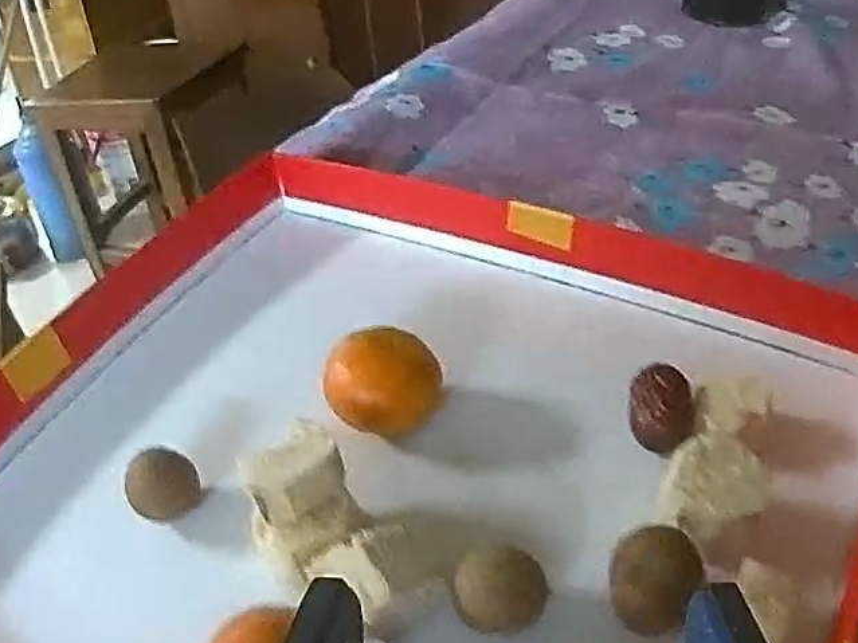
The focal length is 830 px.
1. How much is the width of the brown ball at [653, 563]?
2.2cm
